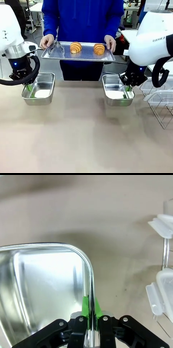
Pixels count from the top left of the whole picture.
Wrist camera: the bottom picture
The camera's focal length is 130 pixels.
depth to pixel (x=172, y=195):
23 cm
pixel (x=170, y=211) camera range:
24 cm
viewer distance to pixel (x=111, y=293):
29 cm
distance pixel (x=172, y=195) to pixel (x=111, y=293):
28 cm
